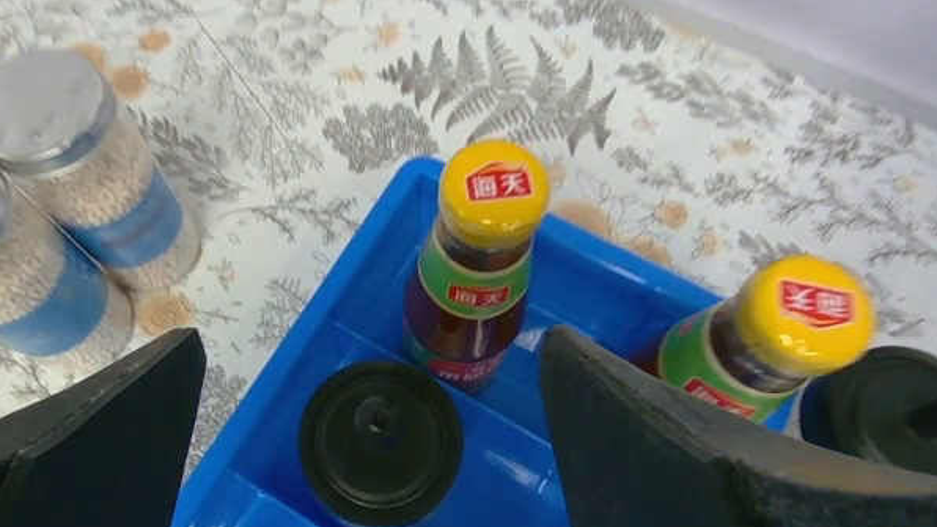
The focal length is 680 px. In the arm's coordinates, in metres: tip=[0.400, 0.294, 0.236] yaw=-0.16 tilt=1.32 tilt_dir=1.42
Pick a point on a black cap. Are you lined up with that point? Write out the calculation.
Black cap: at (381, 428)
Spot straight below the gripper: (384, 426)
Offset right in the image: about -0.002 m
Offset up in the image: about -0.001 m
Image right, in the arm's axes = (cos(yaw), sin(yaw)) = (cos(-0.16), sin(-0.16)) = (0.987, -0.159)
Image up, in the arm's axes = (-sin(yaw), cos(yaw)) = (0.159, 0.987)
Move = offset right * image right + offset up * image up = -0.002 * (0.987, -0.159) + (-0.001) * (0.159, 0.987) = (-0.002, -0.001) m
Goal = tip + move = (0.400, 0.294) + (-0.002, -0.001) = (0.398, 0.293) m
Length of the move = sqrt((-0.002)^2 + (-0.001)^2) = 0.002 m
Lined up (within 0.02 m)? 0.002 < 0.02, so yes
